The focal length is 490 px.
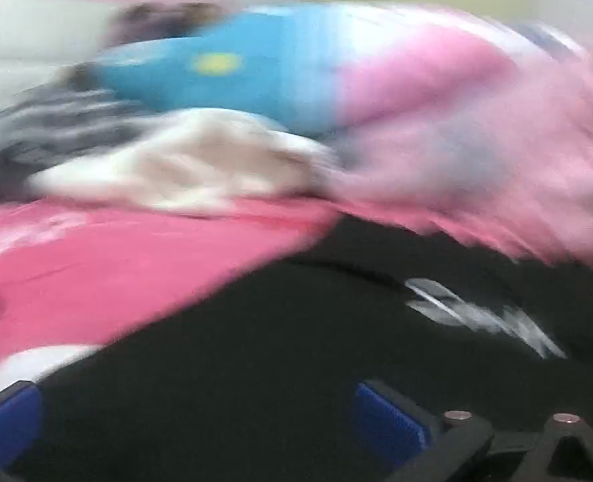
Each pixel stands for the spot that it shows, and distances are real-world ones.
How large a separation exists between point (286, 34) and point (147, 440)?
792 mm

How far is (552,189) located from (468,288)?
0.28m

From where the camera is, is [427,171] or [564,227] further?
[427,171]

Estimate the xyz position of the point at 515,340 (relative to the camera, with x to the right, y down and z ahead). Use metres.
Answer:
(0.181, 0.076, 0.371)

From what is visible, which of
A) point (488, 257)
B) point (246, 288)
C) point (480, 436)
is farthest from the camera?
point (488, 257)

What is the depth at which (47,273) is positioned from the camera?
378mm

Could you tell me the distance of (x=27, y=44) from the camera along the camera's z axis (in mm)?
1042

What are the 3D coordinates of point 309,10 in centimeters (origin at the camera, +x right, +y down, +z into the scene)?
(4.1, -45.6, 91.7)

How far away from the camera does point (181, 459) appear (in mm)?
206

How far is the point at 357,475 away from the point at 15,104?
77.8cm

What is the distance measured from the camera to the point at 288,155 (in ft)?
2.41

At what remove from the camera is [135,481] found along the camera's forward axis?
0.19m

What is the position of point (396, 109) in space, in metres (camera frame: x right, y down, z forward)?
(0.173, -0.219, 0.805)

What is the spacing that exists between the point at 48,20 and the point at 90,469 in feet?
4.09

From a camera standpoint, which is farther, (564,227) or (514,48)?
(514,48)

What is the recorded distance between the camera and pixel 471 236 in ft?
2.08

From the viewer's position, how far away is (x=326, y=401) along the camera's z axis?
0.27m

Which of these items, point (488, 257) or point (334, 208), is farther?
point (334, 208)

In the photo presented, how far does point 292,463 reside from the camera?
21.5 centimetres

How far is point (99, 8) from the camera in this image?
122.6cm

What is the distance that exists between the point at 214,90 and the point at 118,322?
0.57 metres

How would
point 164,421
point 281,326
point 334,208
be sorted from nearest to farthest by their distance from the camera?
point 164,421, point 281,326, point 334,208

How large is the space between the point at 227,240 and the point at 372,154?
33.4 centimetres
